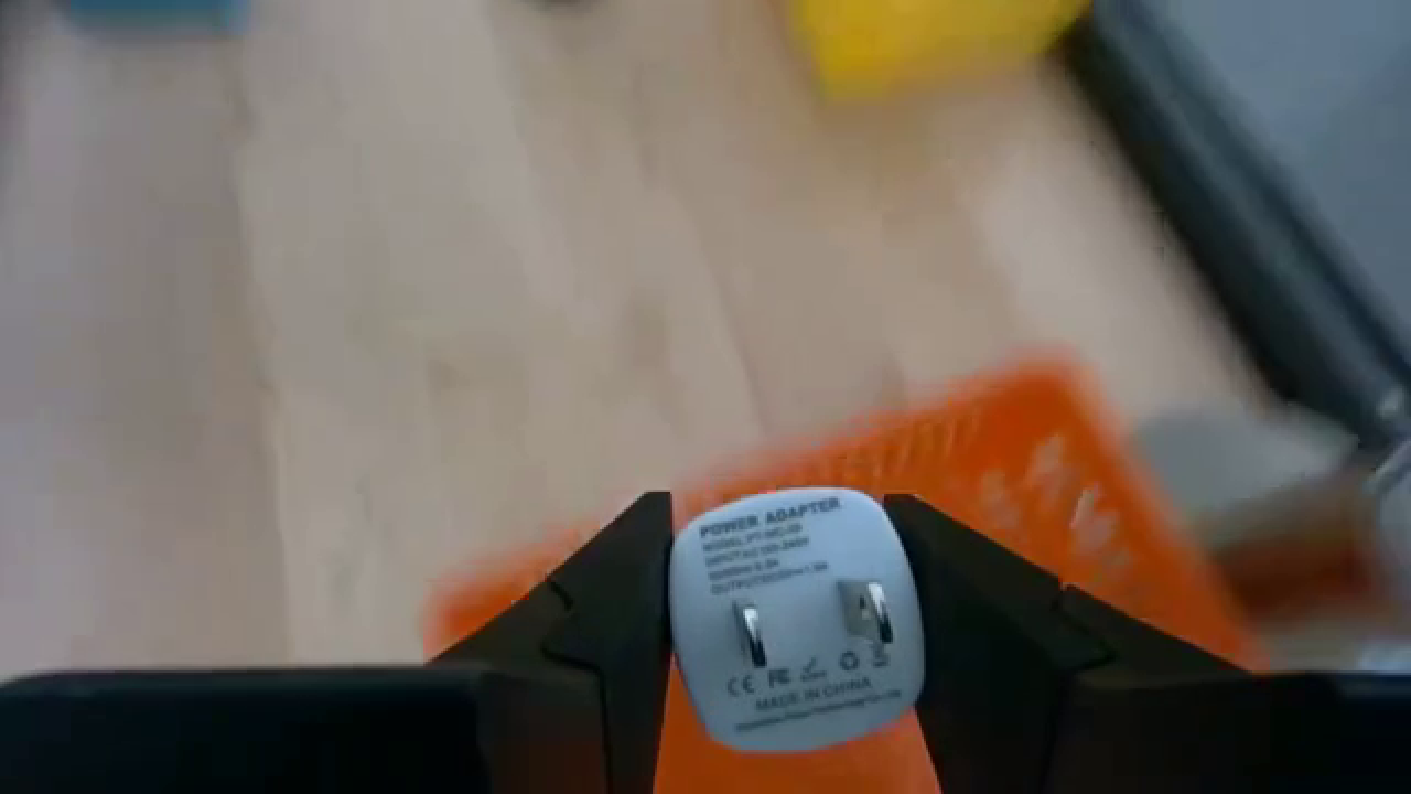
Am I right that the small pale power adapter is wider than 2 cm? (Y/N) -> Y
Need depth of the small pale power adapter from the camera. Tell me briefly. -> 8.5 cm, roughly.
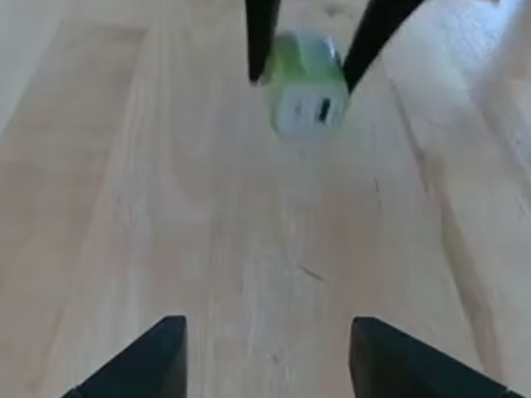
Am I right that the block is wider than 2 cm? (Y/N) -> Y
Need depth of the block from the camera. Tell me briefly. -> 23.2 cm, roughly.
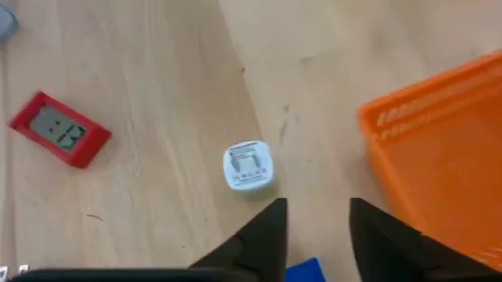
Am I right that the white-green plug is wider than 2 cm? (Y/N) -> Y
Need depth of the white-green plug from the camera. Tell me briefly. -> 17.8 cm, roughly.
